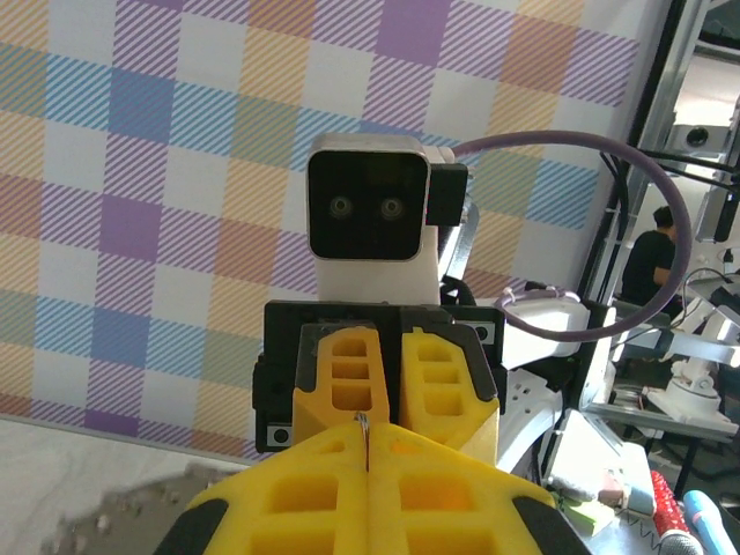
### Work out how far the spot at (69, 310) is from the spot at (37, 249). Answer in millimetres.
103 millimetres

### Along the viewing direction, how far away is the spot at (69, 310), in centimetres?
70.5 centimetres

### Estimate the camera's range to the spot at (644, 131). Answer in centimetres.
61.5 centimetres

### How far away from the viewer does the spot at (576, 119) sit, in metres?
0.642 metres

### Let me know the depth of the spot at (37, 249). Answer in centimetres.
68.3 centimetres

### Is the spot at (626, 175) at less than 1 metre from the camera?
yes

